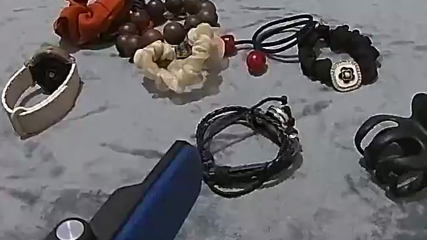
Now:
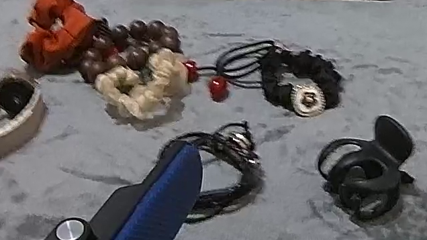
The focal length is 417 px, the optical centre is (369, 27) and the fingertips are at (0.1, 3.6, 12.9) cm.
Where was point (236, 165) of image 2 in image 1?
[275, 140]
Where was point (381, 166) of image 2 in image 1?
[418, 143]
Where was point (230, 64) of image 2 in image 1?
[268, 38]
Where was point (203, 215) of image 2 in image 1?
[242, 189]
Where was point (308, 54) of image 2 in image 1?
[346, 29]
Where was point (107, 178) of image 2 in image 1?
[147, 152]
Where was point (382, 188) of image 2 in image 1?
[419, 166]
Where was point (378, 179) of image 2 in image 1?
[416, 156]
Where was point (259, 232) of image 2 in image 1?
[297, 207]
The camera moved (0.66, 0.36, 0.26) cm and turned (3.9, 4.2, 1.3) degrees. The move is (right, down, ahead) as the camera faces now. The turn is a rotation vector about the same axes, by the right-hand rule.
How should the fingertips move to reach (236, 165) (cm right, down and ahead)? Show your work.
Same point in image 1: (275, 140)
Lens distortion: too large to triangulate
Estimated depth ≈ 23.7 cm
Right of the camera ≈ -8.2 cm
Down from the camera ≈ 8.5 cm
Offset = (right, down, depth) - fingertips = (-8.2, 8.5, 23.7) - (0.1, 3.6, 12.9) = (-8.3, 4.9, 10.8) cm
Would closing now pinch that exact spot? no
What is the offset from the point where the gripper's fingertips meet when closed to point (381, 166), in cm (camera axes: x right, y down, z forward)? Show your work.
Same point in image 1: (418, 143)
Lens distortion: too large to triangulate
Estimated depth ≈ 21.7 cm
Right of the camera ≈ 0.6 cm
Down from the camera ≈ 7.5 cm
Offset = (right, down, depth) - fingertips = (0.6, 7.5, 21.7) - (0.1, 3.6, 12.9) = (0.5, 3.9, 8.8) cm
Would closing now pinch that exact spot? no
